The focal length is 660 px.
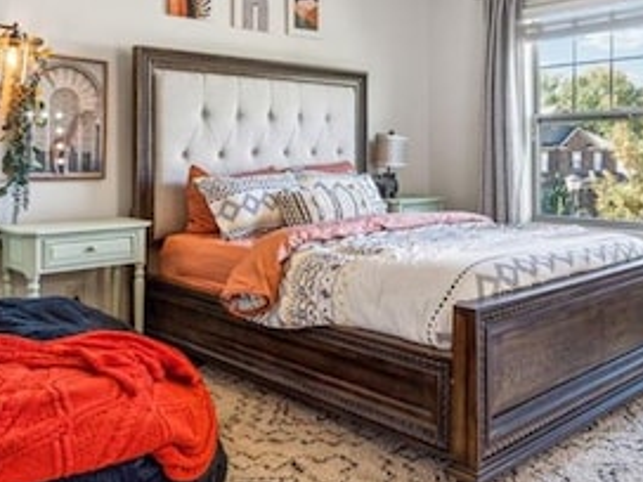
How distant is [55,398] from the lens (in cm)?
181

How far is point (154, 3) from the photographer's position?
393 centimetres

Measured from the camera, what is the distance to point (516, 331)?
240 centimetres

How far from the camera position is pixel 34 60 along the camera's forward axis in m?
3.34

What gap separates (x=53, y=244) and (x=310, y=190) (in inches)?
52.4

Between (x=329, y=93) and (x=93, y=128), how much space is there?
1697 millimetres

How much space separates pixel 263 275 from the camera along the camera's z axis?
3.02 metres

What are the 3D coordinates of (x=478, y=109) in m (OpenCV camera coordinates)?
(1.29, -1.07, 5.22)

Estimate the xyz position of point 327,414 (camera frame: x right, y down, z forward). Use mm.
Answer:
(38, 740, 3048)

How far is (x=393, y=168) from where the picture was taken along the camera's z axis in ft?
16.8

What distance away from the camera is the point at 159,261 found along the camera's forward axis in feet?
12.7

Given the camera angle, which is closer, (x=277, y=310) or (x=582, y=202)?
(x=277, y=310)

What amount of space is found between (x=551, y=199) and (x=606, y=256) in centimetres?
216

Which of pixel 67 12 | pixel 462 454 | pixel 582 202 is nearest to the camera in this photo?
pixel 462 454

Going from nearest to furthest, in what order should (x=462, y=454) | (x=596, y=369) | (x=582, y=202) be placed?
(x=462, y=454), (x=596, y=369), (x=582, y=202)

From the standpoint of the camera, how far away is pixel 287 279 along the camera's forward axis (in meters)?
2.95

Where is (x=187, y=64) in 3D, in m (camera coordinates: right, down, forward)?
(-0.80, -1.08, 3.97)

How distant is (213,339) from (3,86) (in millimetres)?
1616

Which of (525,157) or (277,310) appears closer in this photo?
(277,310)

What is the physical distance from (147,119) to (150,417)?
2.29 meters

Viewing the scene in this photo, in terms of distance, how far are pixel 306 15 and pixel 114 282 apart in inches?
89.3

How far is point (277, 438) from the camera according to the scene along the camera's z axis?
9.39 ft
